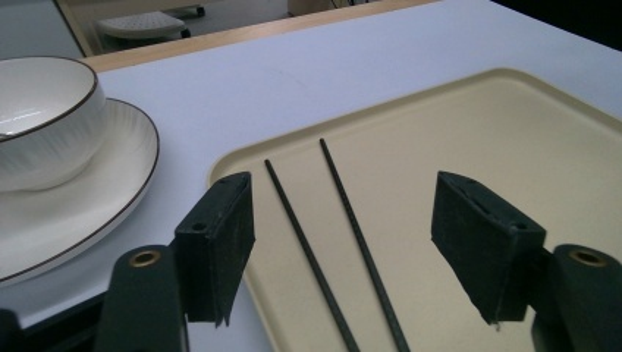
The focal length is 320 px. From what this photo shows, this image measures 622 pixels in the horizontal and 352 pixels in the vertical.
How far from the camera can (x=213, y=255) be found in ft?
0.226

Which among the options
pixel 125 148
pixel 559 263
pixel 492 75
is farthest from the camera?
pixel 492 75

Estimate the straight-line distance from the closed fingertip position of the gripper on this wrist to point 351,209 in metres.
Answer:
0.127

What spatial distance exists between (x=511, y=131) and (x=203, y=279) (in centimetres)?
33.1

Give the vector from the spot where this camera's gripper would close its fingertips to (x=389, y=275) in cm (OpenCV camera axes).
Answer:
(4.0, 5.7, 9.0)

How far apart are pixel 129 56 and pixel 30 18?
94.9cm

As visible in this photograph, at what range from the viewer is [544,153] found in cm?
28.7

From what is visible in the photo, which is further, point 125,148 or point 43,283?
point 125,148

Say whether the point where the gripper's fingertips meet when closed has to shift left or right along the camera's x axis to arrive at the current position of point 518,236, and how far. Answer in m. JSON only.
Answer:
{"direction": "right", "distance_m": 0.034}

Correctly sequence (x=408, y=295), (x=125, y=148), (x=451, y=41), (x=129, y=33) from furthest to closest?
(x=129, y=33) → (x=451, y=41) → (x=125, y=148) → (x=408, y=295)

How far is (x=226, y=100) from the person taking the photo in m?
0.333

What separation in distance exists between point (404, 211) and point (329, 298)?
90 millimetres

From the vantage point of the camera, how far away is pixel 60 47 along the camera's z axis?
109.4cm

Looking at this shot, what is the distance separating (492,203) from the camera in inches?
3.12

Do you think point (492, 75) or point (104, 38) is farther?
point (104, 38)

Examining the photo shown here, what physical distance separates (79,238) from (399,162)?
24.5 centimetres

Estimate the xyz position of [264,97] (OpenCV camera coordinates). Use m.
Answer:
(-0.048, -0.083, 0.339)

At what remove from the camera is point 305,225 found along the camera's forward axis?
227mm

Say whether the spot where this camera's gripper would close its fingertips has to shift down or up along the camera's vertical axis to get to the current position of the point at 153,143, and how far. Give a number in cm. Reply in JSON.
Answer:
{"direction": "up", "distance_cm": 3.2}

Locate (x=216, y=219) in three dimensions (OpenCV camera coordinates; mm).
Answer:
(-21, 10, 73)

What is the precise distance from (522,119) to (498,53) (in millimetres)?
152

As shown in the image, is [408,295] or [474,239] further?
[408,295]

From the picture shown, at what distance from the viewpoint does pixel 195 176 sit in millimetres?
260

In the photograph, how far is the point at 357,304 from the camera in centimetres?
18.9

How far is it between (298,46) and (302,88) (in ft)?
0.336

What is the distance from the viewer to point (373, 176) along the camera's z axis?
0.858ft

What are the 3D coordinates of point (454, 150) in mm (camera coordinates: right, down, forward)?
(131, -23, 287)
